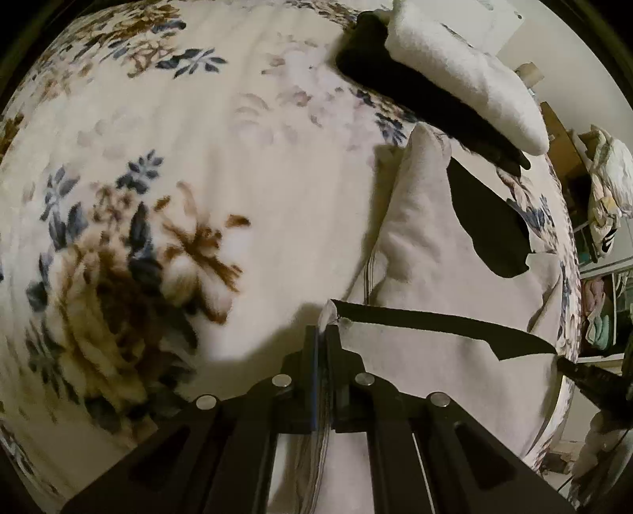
Question: What's the camera depth reading for the small beige garment seen at <427, 252> in centimetres?
Answer: 15.4 cm

Question: Of the surface at <150, 299> and the surface at <367, 350>, which one is farther from the camera?
Answer: the surface at <367, 350>

Question: How far away from the viewer does the floral blanket seen at <165, 205> sit in centimetres?
Answer: 11.8 cm

Question: How far off is the surface at <352, 278> from whoever took this picture in centimetres?
Answer: 14.4 cm

Question: Distance from the surface at <422, 252> to the floral blanket seen at <165, 205> in centimetres?
Answer: 16.5 cm

Question: Which one's nearer, the surface at <147, 182> or the surface at <422, 252>?
Answer: the surface at <147, 182>

Question: At what distance from the camera does the surface at <441, 291> appear in centimetres?
Answer: 15.6 cm

Question: Please verify whether the lens is less than 30 cm from the surface at <253, 180>. Write 1 for yes and 0 for no.
Answer: 1

